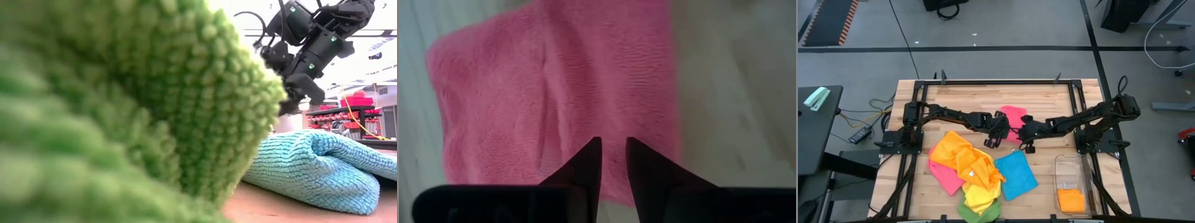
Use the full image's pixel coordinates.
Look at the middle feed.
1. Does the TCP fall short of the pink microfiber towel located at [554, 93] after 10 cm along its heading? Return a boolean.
false
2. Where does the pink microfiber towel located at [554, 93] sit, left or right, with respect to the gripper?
left
